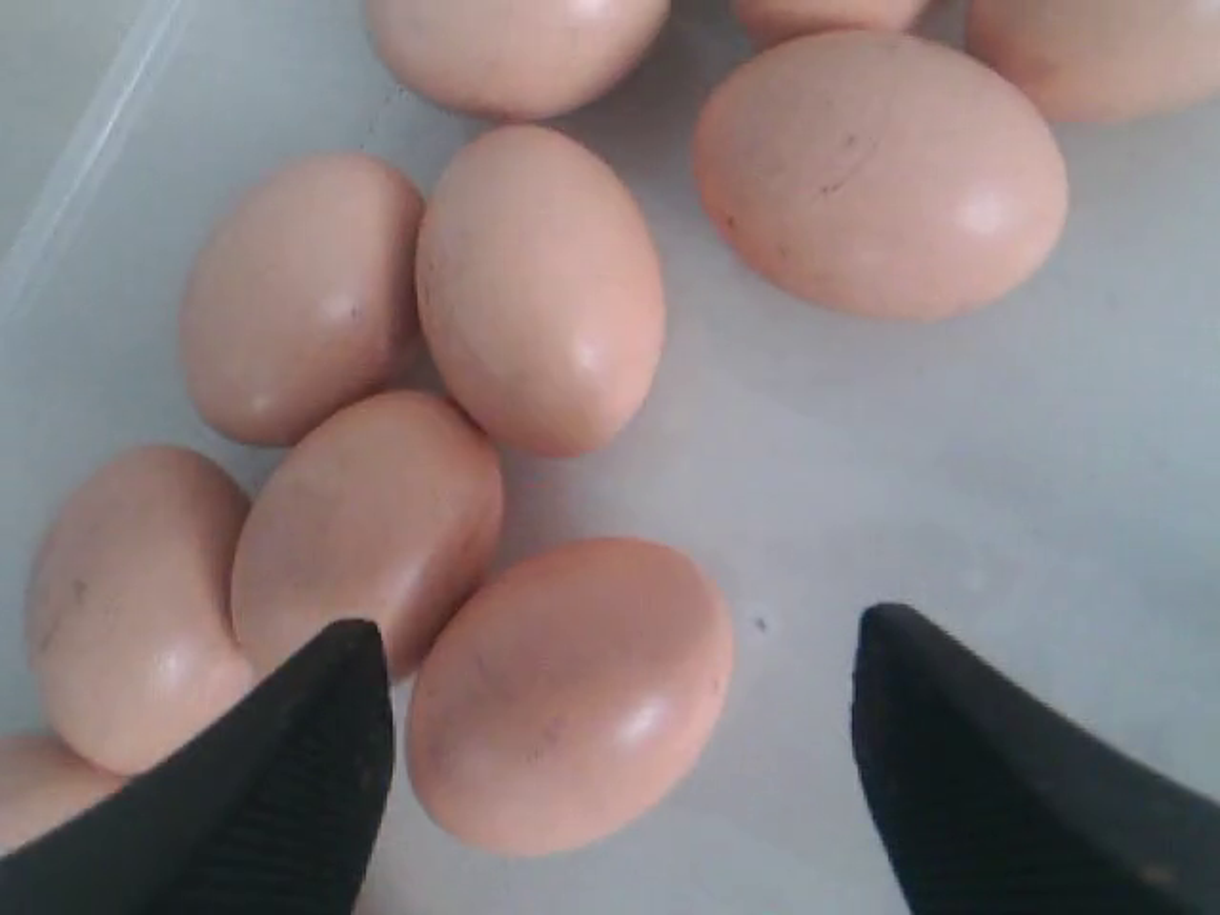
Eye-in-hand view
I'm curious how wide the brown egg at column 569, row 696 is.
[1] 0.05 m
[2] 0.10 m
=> 1
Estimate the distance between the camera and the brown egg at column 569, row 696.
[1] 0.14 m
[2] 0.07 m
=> 1
